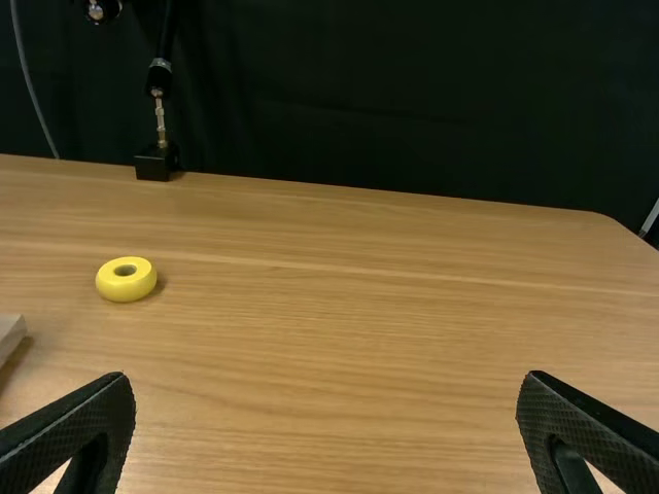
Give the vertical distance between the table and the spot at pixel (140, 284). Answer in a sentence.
It's 1.7 cm up.
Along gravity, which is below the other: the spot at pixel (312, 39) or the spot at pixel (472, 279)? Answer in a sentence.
The spot at pixel (472, 279) is lower.
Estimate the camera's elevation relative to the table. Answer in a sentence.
The camera is at 23.3 cm.
